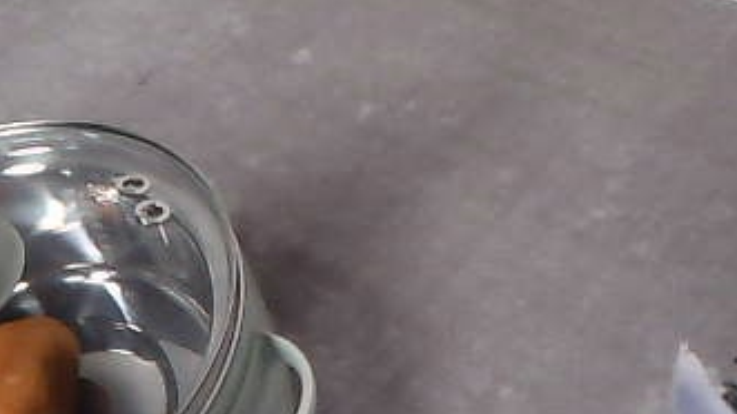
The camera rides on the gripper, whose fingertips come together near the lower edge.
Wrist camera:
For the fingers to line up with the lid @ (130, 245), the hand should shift 104 mm to the left.
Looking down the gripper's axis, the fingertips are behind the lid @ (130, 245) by 359 mm.
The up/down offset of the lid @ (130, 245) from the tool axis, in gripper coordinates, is 135 mm down.
